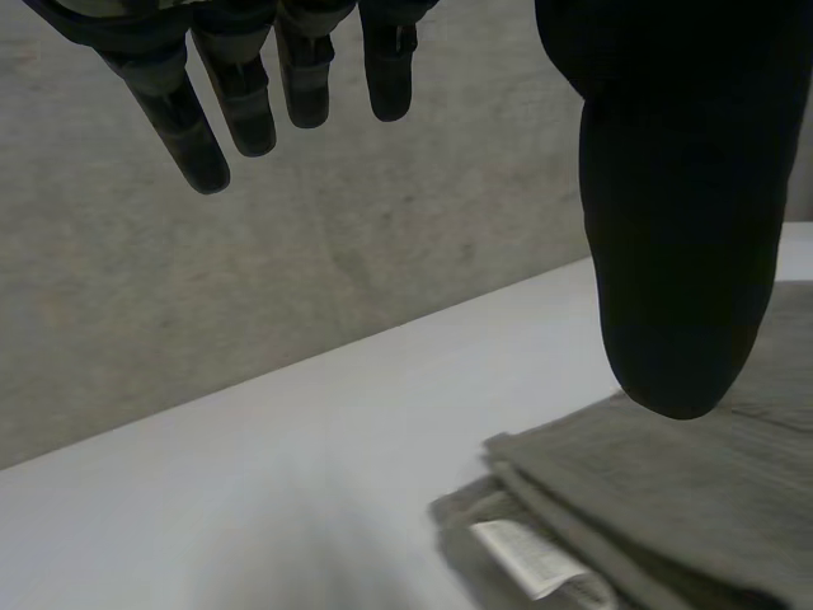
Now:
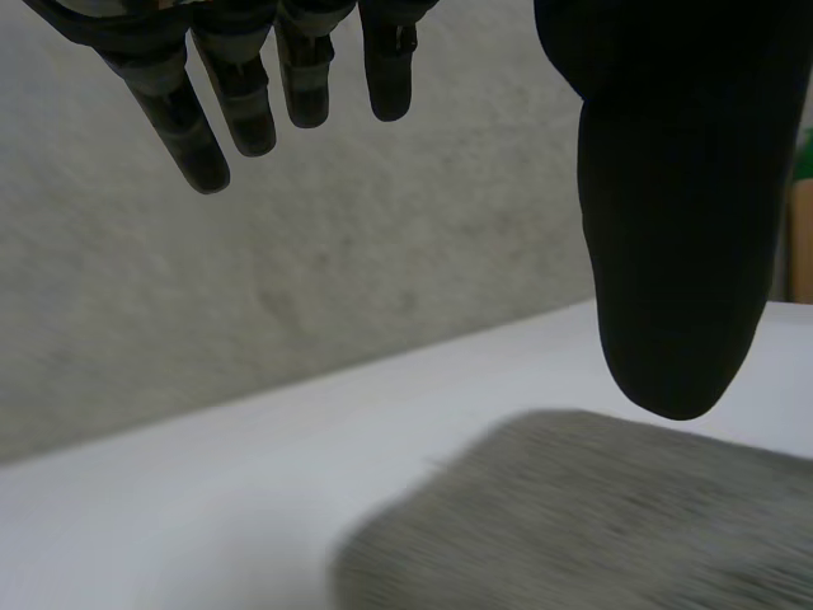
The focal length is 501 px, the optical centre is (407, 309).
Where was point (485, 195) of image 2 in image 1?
[535, 141]
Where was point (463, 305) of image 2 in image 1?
[519, 252]
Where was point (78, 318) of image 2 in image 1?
[179, 288]
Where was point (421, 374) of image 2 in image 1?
[487, 318]
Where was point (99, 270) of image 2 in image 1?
[192, 243]
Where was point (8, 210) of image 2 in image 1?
[112, 196]
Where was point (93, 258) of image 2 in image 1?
[186, 233]
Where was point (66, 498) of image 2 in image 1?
[198, 442]
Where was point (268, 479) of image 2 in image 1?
[370, 416]
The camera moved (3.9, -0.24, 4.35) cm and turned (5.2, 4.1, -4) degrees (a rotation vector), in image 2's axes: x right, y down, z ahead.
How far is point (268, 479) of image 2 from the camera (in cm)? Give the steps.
Same point in image 1: (370, 416)
Lens distortion: small
Corrected for the turn = (370, 416) rotated by (-5.2, -4.1, 4) degrees = (323, 461)
Disparity in x = 323 − 268 = 55 px
Pixels from centre = 323 − 407 = -84 px
Depth = (focal length × move right − pixels from centre × move ahead) / disparity = (501 × 3.9 − (-84) × 4.35) / 55 = (1953.9 − (-365.4)) / 55 = 2319.3 / 55 = 42.2 cm
